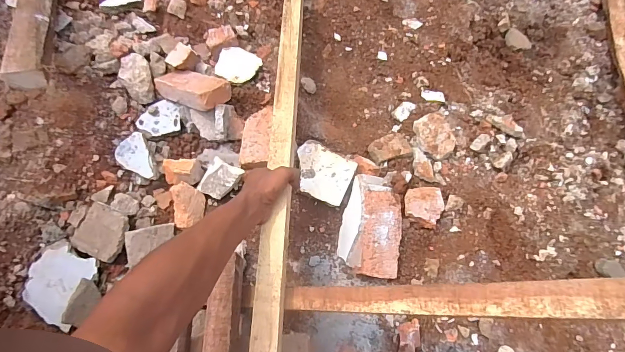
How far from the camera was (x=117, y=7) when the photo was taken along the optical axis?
0.883 meters

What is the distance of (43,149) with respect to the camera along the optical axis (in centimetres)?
76.2

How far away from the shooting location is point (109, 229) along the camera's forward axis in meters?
0.748

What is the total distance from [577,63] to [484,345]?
88.3cm

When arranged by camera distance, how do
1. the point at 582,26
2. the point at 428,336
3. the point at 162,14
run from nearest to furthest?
the point at 428,336 < the point at 162,14 < the point at 582,26

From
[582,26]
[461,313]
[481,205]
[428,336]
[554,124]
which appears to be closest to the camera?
[461,313]

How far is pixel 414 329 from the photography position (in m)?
0.692

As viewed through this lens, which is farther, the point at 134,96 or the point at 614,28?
the point at 614,28

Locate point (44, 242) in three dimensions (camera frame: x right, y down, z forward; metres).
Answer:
(-0.547, 0.135, 0.756)

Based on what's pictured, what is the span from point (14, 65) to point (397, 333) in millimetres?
822

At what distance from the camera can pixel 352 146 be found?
817 mm

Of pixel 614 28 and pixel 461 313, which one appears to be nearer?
pixel 461 313

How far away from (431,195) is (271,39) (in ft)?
1.755

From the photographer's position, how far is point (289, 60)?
0.738 metres

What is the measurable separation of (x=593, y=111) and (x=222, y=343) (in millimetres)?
1134

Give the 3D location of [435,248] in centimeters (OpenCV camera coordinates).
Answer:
(25.2, 14.8, 76.0)

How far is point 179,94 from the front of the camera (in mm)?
790

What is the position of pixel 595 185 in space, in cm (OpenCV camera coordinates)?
(68.7, 2.4, 90.0)

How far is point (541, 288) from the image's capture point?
1.203 ft

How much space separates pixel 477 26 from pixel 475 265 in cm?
65.1

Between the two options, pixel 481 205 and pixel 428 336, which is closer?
pixel 428 336

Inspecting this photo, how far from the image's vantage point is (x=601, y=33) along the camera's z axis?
111.1 centimetres

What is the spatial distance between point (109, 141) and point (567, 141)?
1.144 metres
